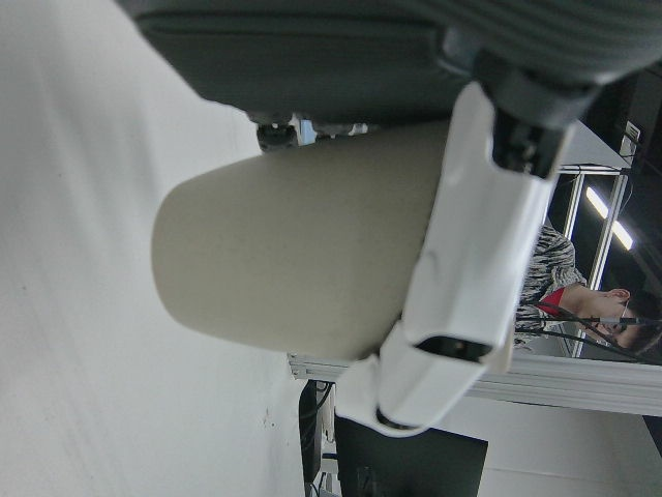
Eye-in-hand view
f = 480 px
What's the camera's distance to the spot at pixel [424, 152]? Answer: About 10.6 centimetres.
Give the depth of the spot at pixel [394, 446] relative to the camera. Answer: Maybe 105.0 centimetres.
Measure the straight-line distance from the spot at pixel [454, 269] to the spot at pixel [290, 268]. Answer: 4.4 centimetres or so.
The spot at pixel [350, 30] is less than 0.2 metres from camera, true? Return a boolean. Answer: True
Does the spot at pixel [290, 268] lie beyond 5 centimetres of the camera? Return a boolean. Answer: True
